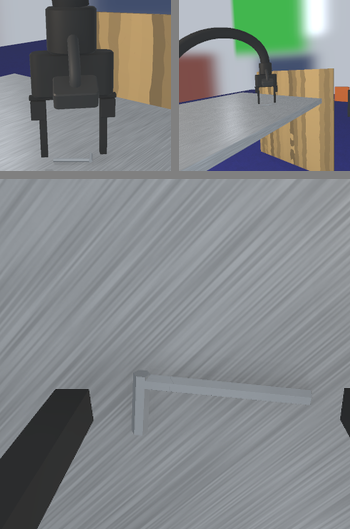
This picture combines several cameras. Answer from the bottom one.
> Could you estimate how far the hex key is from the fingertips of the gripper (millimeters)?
about 8 millimeters
